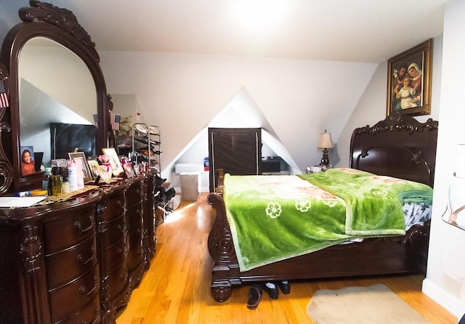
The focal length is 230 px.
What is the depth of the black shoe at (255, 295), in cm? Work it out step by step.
Edges: (256, 283), (253, 309)
Actual size across the line of sight ≈ 20.0 cm
Apparent size = √((256 − 253)² + (309 − 283)²) = 26 px
Distance from the camera = focal length × actual size / apparent size = 230 × 20.0 / 26 = 176.9 cm
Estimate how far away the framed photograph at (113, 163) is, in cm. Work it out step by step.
Edges: (106, 147), (119, 175)
Actual size across the line of sight ≈ 25.1 cm
Apparent size = √((119 − 106)² + (175 − 147)²) = 31 px
Distance from the camera = focal length × actual size / apparent size = 230 × 25.1 / 31 = 186.2 cm
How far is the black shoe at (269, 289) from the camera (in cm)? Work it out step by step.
Edges: (263, 283), (277, 298)
Actual size across the line of sight ≈ 16.6 cm
Apparent size = √((277 − 263)² + (298 − 283)²) = 21 px
Distance from the camera = focal length × actual size / apparent size = 230 × 16.6 / 21 = 181.8 cm
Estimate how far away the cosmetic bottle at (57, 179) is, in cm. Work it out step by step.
Edges: (56, 166), (57, 195)
Actual size across the line of sight ≈ 16.4 cm
Apparent size = √((57 − 56)² + (195 − 166)²) = 29 px
Distance from the camera = focal length × actual size / apparent size = 230 × 16.4 / 29 = 130.1 cm
